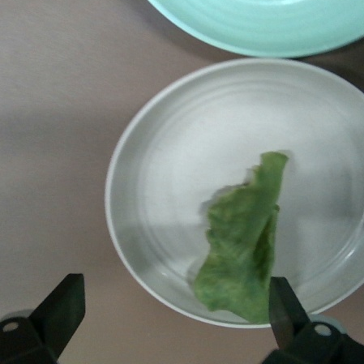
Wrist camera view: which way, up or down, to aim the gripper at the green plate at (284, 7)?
up
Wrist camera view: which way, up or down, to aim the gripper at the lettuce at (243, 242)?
up
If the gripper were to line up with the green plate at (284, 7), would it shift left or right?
right
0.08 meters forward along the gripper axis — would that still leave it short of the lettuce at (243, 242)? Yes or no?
no
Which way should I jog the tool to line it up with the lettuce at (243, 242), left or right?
right
